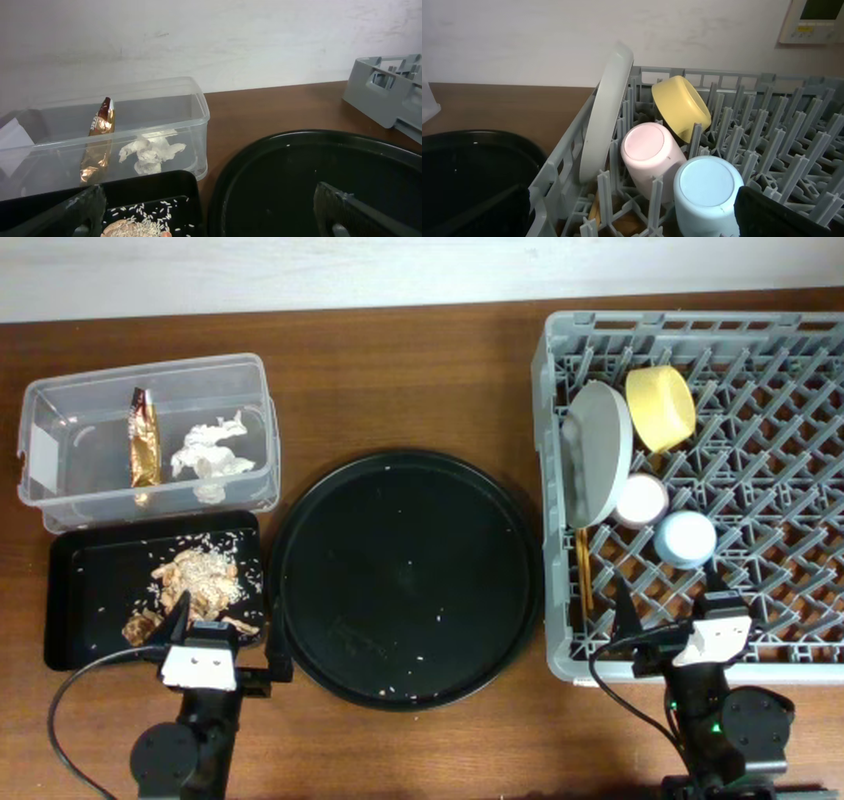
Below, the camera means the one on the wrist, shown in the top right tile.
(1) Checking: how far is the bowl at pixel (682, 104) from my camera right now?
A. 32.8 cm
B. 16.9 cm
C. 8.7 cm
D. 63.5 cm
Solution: A.
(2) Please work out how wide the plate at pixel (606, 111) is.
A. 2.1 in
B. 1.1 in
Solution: B.
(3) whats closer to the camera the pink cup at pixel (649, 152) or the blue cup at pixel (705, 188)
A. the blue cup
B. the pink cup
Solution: A.
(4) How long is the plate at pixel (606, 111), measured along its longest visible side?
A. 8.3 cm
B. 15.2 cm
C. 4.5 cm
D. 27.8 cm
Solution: B.
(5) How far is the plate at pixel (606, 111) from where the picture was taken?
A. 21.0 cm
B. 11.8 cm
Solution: A.
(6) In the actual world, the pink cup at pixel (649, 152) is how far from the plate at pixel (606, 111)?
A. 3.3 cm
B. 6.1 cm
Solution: B.
